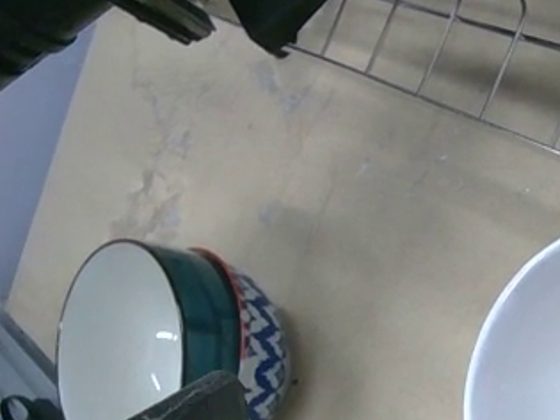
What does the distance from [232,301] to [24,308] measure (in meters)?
0.409

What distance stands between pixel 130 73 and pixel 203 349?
365mm

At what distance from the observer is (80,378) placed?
41.8 centimetres

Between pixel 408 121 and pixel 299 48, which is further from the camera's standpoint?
pixel 299 48

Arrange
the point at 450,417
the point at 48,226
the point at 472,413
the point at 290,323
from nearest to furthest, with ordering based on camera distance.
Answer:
the point at 472,413, the point at 450,417, the point at 290,323, the point at 48,226

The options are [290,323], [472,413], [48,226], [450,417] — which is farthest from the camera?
[48,226]

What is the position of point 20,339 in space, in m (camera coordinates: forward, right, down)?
(0.719, -0.213, 0.112)

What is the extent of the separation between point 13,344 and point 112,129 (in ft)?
0.676

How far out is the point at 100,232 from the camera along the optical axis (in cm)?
64.9

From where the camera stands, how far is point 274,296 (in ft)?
1.486

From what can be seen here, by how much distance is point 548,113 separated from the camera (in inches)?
12.88

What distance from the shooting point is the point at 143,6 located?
0.303 metres

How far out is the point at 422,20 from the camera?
0.410 metres

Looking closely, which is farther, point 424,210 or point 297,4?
point 424,210

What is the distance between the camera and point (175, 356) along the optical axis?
0.374m

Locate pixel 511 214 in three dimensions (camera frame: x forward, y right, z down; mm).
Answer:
(330, 100, 1)

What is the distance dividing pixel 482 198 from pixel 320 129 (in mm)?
135

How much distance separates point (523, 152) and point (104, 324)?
221mm

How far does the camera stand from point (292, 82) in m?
0.489

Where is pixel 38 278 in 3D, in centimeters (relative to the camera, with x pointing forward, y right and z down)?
(72.5, -19.9, 6.1)

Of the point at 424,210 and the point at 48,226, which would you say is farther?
the point at 48,226

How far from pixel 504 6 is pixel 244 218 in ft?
0.683

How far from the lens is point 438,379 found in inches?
13.35
